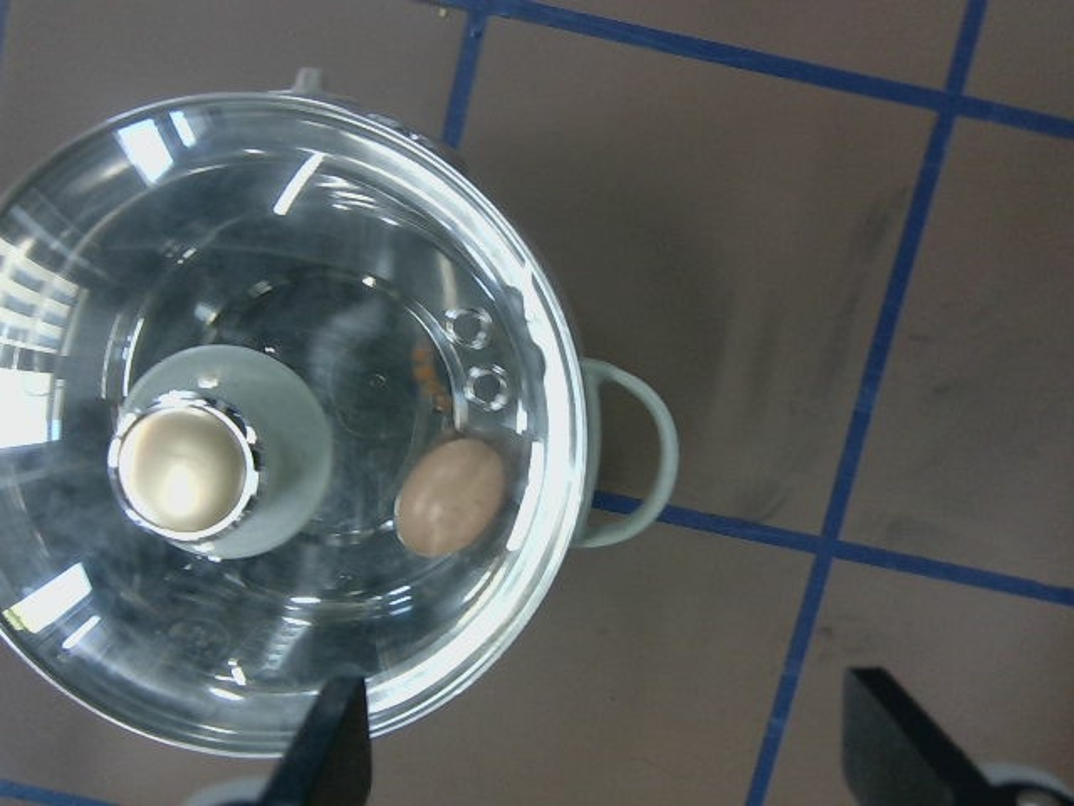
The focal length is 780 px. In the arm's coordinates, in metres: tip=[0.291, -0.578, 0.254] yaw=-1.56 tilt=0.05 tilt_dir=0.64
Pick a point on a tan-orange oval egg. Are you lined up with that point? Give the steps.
Tan-orange oval egg: at (448, 499)
Spot straight below the gripper: (579, 488)
Offset right in the image ≈ -0.055 m
Offset up in the image ≈ 0.011 m
Image right, in the arm's axes = (cos(yaw), sin(yaw)) = (cos(-1.56), sin(-1.56)) = (0.011, -1.000)
Image up, in the arm's axes = (-sin(yaw), cos(yaw)) = (1.000, 0.011)
Move = offset right × image right + offset up × image up = -0.055 × (0.011, -1.000) + 0.011 × (1.000, 0.011) = (0.010, 0.055) m
Target = tip + move = (0.291, -0.578) + (0.010, 0.055) = (0.301, -0.523) m
Distance to move = √(0.010² + 0.055²) = 0.056 m
Lined up (within 0.02 m)? 0.056 ≥ 0.02, so no
